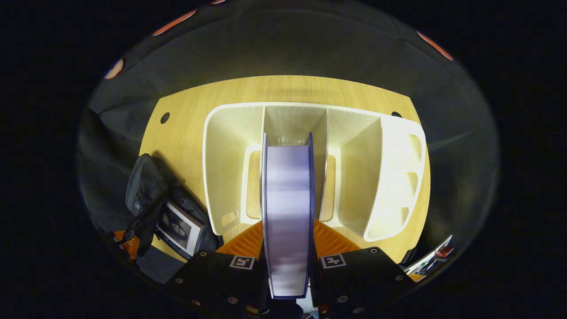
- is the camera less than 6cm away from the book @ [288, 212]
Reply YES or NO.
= NO.
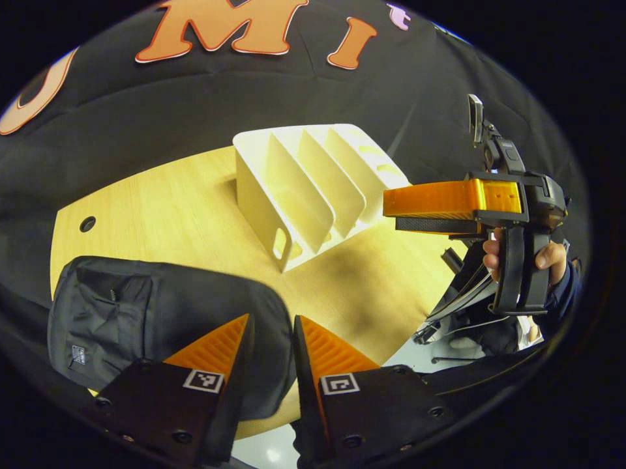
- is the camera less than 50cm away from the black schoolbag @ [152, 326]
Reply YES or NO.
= YES.
